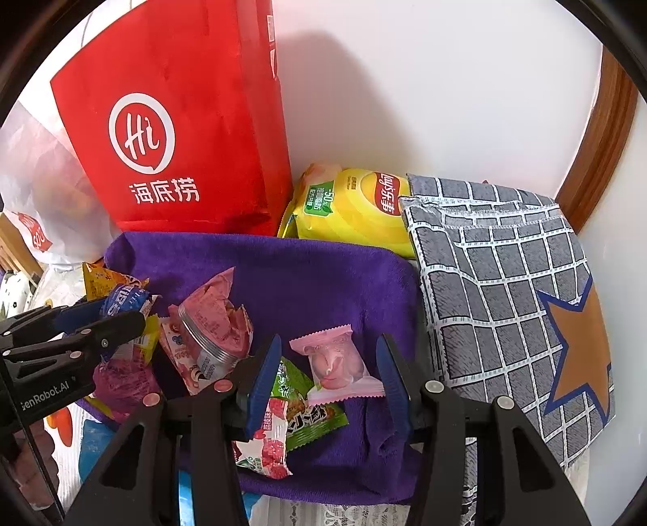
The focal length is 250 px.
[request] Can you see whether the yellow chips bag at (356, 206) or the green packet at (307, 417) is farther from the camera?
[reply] the yellow chips bag
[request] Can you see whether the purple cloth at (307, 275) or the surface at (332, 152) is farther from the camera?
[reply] the surface at (332, 152)
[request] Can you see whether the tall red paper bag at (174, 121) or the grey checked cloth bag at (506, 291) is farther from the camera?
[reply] the grey checked cloth bag
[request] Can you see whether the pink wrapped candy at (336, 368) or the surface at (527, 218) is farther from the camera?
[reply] the surface at (527, 218)
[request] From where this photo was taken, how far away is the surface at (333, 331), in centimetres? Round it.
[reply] I'd say 20 centimetres.
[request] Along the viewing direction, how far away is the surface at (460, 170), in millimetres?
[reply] That's 292 millimetres.
